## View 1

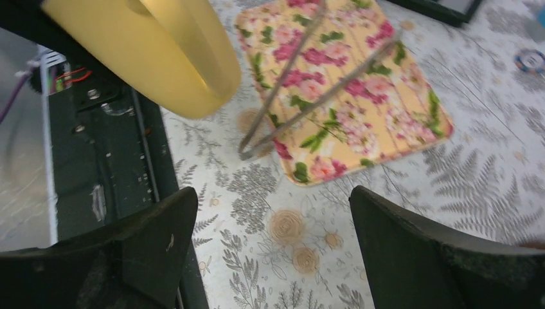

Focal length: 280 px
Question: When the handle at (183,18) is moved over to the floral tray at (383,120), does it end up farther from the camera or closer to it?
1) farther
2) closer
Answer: 1

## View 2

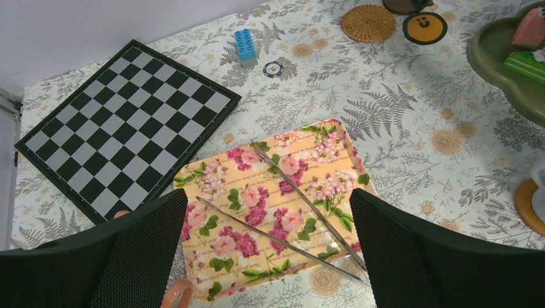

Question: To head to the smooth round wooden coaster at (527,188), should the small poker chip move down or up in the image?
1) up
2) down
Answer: 2

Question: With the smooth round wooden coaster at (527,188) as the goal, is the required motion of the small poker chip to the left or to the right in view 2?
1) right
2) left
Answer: 1

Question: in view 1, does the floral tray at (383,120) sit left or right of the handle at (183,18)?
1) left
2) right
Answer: 2

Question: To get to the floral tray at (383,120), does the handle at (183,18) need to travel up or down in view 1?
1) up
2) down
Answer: 2

